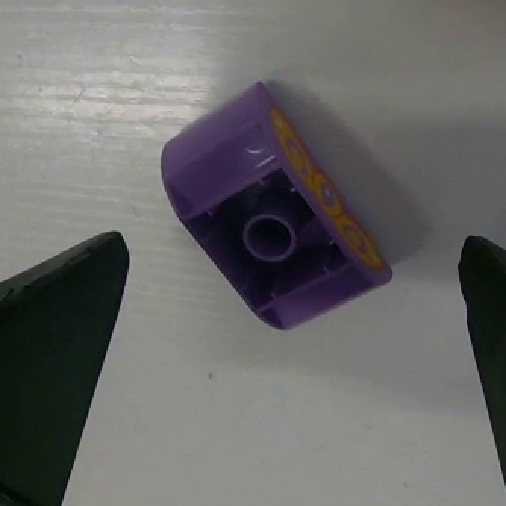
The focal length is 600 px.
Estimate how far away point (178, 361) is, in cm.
19.4
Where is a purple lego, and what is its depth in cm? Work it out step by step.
Pixel: (247, 188)
Edges: (198, 119), (331, 308)
Size in the image = sqrt((331 - 198)^2 + (308 - 119)^2) = 231 px
Real size ≈ 5.9 cm
Depth = focal length * real size / size in the image = 600 * 5.9 / 231 = 15.3 cm
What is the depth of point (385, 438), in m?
0.195
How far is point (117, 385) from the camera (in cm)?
20.3
